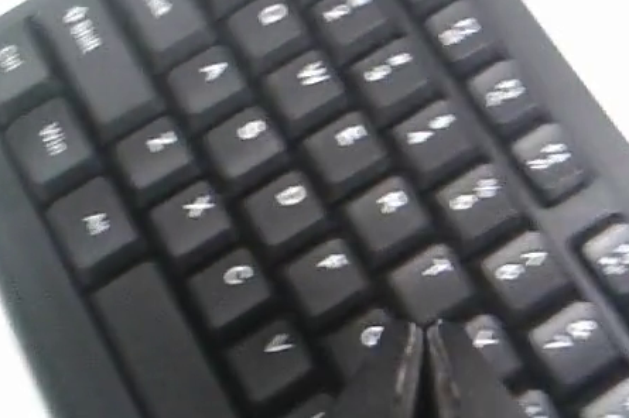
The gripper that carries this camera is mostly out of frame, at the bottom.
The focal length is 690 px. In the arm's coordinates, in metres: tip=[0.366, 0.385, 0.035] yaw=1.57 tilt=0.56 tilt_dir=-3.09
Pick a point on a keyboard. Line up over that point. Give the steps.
Keyboard: at (284, 129)
Going straight down, the gripper lands at: (422, 399)
Offset right in the picture ~ -0.033 m
Offset up in the picture ~ 0.061 m
Picture right, in the arm's axes = (cos(yaw), sin(yaw)) = (cos(1.57), sin(1.57)) = (0.001, 1.000)
Picture up, in the arm's axes = (-sin(yaw), cos(yaw)) = (-1.000, 0.001)
Move = offset right * picture right + offset up * picture up = -0.033 * (0.001, 1.000) + 0.061 * (-1.000, 0.001) = (-0.061, -0.033) m
Target = tip + move = (0.366, 0.385) + (-0.061, -0.033) = (0.305, 0.352) m
Distance to move = sqrt((-0.061)**2 + (-0.033)**2) = 0.069 m
Lined up to begin with (within 0.02 m)? 0.069 >= 0.02, so no
